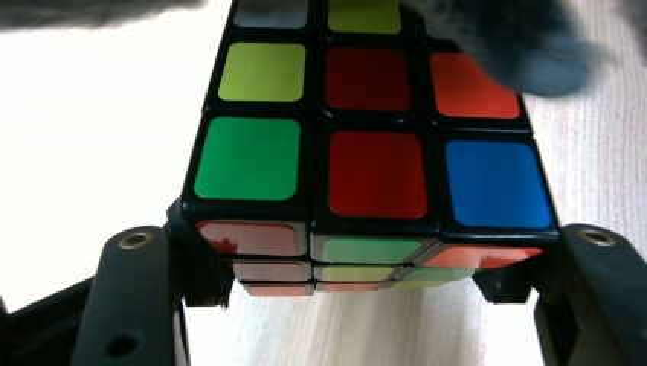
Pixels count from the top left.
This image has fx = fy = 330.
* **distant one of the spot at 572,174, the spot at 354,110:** The spot at 572,174
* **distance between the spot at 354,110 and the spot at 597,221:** 12.1 cm
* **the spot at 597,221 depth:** 13.0 cm
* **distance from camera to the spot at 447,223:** 6.2 cm
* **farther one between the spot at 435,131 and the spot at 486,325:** The spot at 486,325
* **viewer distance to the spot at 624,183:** 13.3 cm
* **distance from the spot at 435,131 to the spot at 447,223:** 2.0 cm
